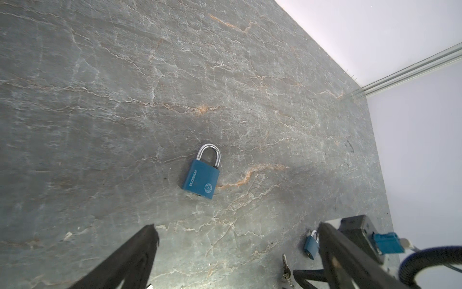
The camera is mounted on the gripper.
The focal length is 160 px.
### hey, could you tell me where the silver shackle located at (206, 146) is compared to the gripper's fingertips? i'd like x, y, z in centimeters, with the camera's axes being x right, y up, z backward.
[-3.5, 4.6, -11.7]

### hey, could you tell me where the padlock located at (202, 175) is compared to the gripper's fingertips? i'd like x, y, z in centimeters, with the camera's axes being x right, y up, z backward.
[-3.6, 1.4, -9.9]

